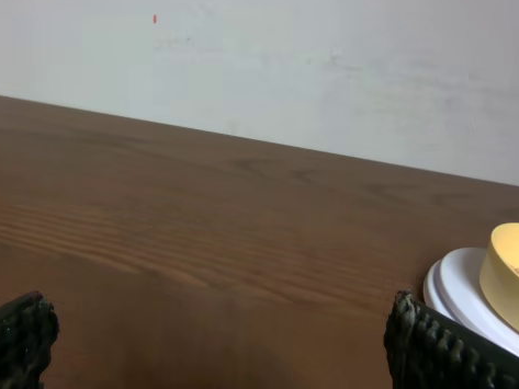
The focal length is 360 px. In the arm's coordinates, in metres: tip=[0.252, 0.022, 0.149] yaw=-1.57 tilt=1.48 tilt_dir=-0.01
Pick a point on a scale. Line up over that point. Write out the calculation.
Scale: pixel (455, 299)
Where the gripper would land: below the image
Gap right in the image ≈ 0.206 m
Gap up in the image ≈ 0.139 m
Image right, in the arm's axes = (cos(yaw), sin(yaw)) = (cos(-1.57), sin(-1.57)) = (0.001, -1.000)
Image up, in the arm's axes = (-sin(yaw), cos(yaw)) = (1.000, 0.001)
Move = gap right × image right + gap up × image up = 0.206 × (0.001, -1.000) + 0.139 × (1.000, 0.001) = (0.139, -0.206) m
Target = tip + move = (0.252, 0.022) + (0.139, -0.206) = (0.391, -0.184) m
Distance to move = √(0.139² + (-0.206)²) = 0.249 m
Already lined up (within 0.02 m)? 0.249 ≥ 0.02, so no
